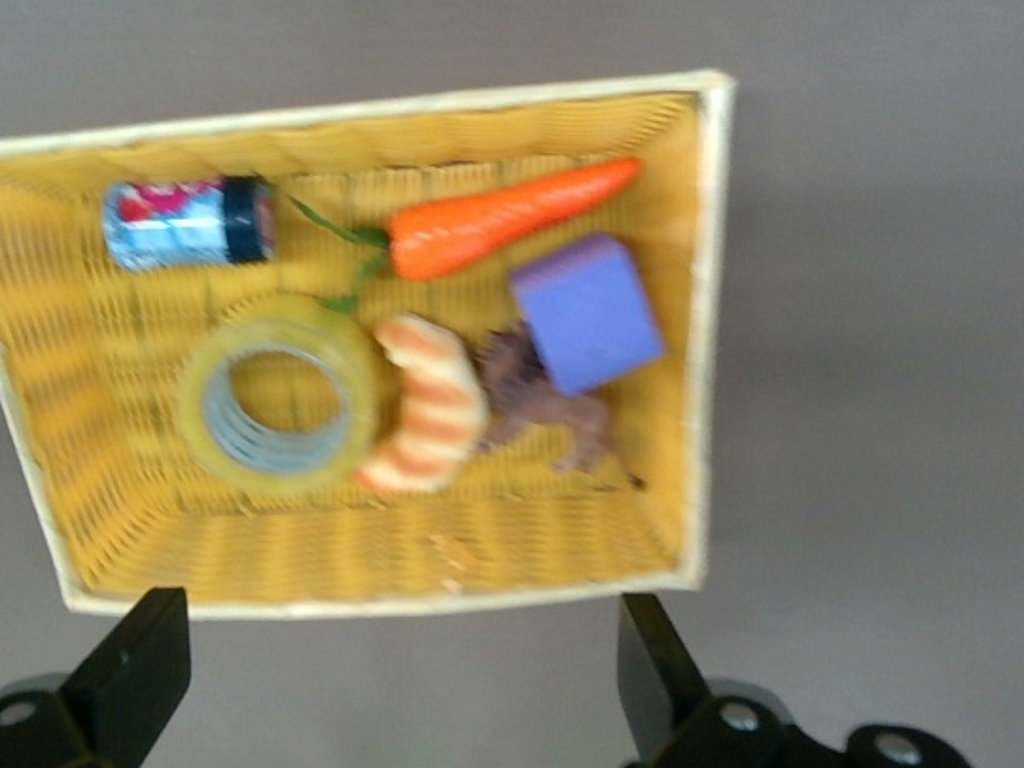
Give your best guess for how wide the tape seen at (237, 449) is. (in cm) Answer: 10.9 centimeters
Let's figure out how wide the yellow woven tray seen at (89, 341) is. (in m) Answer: 0.385 meters
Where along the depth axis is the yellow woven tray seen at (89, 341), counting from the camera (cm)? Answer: 44.5 centimeters
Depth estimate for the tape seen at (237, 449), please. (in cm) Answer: 43.1 centimeters
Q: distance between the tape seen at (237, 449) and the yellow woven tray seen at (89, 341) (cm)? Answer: 11.5 centimeters
